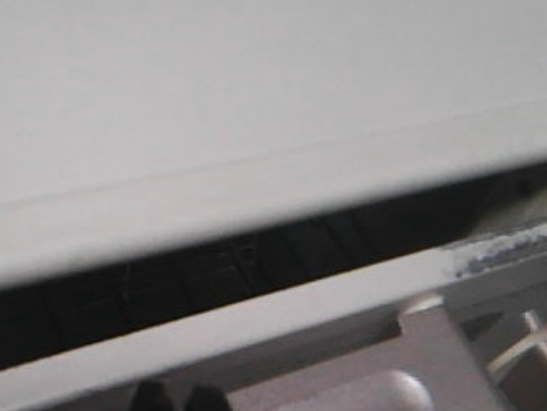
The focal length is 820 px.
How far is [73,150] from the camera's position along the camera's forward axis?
0.128 m

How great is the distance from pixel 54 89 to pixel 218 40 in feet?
0.115

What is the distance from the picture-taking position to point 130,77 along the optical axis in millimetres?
143

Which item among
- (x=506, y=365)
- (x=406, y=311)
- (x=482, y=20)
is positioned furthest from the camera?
(x=506, y=365)

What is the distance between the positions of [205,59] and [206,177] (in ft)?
0.096

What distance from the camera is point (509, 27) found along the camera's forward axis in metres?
0.183

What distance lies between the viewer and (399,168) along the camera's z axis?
14.6cm

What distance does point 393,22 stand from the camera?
0.568 ft

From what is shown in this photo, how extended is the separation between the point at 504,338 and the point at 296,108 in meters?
0.172

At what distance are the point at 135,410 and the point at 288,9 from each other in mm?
94

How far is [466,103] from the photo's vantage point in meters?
0.162

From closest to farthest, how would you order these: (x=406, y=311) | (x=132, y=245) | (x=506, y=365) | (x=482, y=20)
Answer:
(x=132, y=245) < (x=406, y=311) < (x=482, y=20) < (x=506, y=365)

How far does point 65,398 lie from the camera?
0.363 feet

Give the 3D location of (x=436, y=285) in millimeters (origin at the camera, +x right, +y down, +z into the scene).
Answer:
(29, 14, 150)

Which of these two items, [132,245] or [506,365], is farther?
[506,365]

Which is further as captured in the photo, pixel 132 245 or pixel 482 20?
pixel 482 20

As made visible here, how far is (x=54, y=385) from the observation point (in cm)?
11.1

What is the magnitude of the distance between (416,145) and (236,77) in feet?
0.113

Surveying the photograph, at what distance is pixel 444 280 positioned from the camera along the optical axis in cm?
15.1

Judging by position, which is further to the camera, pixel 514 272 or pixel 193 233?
pixel 514 272

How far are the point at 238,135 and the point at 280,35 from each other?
1.19 inches

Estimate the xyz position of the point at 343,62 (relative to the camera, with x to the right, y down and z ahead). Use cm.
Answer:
(1.3, -2.7, 16.1)

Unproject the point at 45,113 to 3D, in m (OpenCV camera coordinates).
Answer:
(-0.037, -0.015, 0.132)
